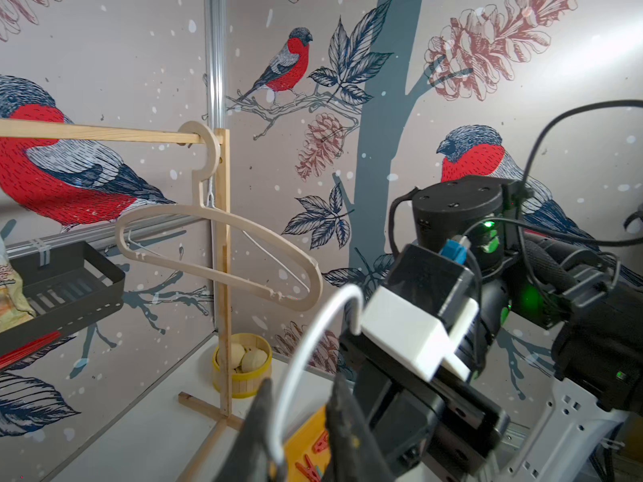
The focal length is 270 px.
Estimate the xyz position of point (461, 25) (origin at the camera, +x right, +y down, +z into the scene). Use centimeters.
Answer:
(27.2, -39.8, 55.2)

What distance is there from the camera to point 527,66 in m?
0.540

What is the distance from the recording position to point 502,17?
531 mm

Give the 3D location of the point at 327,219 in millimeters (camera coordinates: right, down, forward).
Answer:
(13, -55, 745)

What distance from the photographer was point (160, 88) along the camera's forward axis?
1.961 feet

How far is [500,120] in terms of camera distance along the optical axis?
0.575m

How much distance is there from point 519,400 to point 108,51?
1160 millimetres

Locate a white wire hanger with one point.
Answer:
(316, 326)

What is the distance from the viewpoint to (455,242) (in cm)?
18.4

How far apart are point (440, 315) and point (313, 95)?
0.670 m

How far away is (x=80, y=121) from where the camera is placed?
18.23 inches

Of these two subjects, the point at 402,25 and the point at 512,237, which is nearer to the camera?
the point at 512,237

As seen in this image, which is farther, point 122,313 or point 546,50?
point 122,313

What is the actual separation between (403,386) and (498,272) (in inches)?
4.02

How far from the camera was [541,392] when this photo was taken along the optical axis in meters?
0.691

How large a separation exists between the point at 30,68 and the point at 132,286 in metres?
0.445

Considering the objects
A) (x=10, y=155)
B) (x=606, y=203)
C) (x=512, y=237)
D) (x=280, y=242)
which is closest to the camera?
(x=512, y=237)

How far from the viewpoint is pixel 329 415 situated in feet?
0.268
